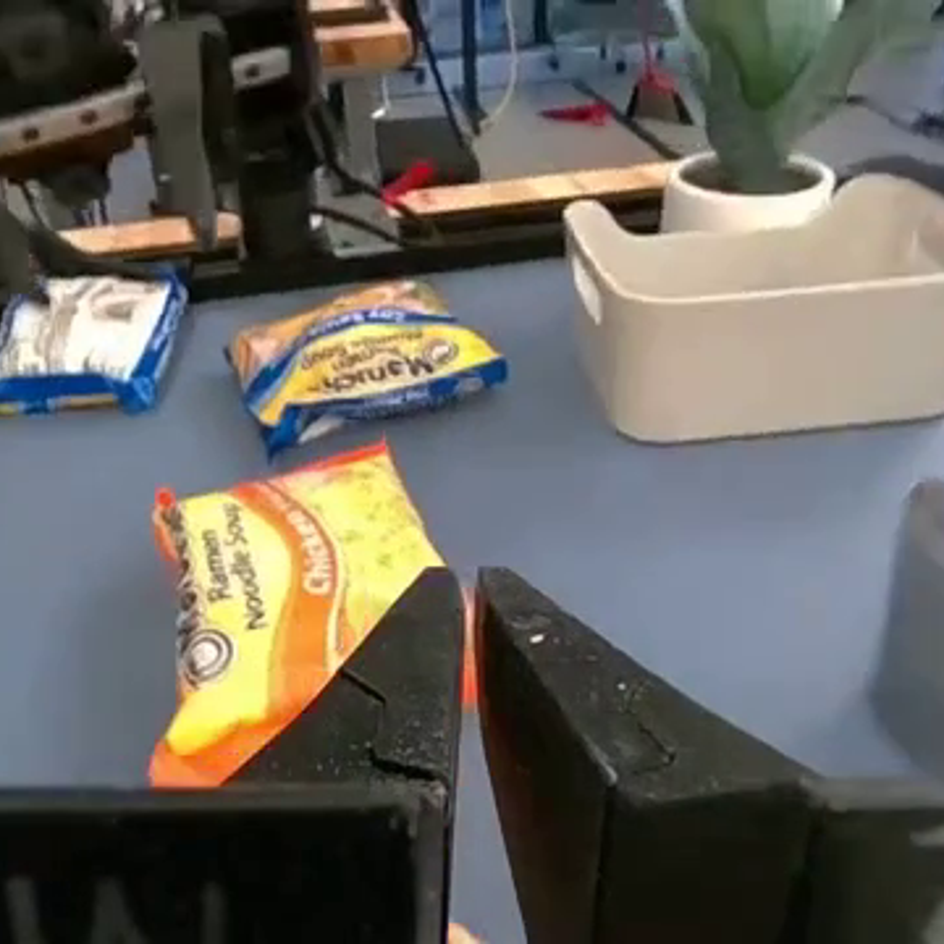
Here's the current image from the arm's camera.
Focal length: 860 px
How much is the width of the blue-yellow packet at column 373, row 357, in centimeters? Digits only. 12.3
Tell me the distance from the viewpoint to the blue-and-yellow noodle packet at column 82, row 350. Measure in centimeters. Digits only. 49.2
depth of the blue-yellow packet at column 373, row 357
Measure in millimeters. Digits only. 445
